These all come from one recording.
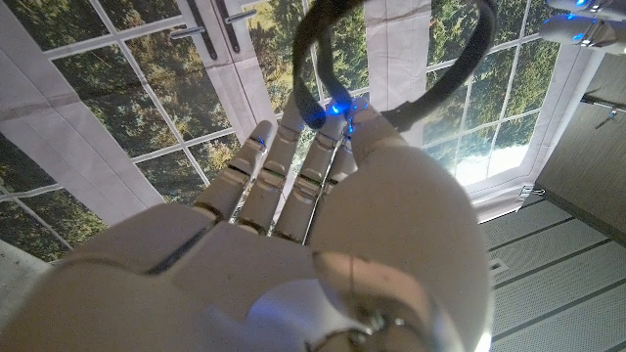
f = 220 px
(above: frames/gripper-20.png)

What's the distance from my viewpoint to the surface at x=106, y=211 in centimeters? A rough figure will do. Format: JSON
{"result_cm": 53}
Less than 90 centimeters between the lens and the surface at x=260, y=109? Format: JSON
{"result": true}
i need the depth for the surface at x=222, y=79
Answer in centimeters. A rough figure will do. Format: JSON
{"result_cm": 44}
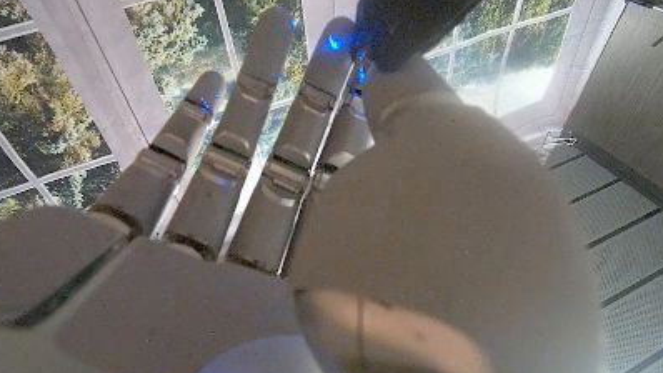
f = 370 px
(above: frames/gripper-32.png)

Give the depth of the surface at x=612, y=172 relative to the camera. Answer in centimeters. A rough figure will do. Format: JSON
{"result_cm": 194}
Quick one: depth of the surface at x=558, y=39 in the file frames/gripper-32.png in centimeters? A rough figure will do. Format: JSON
{"result_cm": 77}
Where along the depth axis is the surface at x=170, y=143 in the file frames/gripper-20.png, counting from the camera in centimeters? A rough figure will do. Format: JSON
{"result_cm": 48}
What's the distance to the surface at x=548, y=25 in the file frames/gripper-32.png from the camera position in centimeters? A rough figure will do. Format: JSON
{"result_cm": 74}
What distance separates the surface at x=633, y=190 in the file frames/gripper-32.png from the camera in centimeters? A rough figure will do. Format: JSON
{"result_cm": 185}
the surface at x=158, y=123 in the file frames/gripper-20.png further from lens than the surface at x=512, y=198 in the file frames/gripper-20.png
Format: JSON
{"result": false}
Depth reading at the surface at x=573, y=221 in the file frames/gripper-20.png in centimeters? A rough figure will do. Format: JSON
{"result_cm": 153}
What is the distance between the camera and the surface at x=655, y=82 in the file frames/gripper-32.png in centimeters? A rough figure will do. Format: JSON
{"result_cm": 164}
